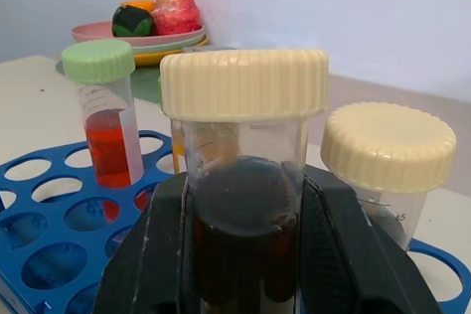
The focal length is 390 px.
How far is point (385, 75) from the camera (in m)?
0.498
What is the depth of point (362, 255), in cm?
6.1
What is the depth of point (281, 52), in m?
0.067
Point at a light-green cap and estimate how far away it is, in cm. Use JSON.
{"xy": [95, 62], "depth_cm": 17.4}
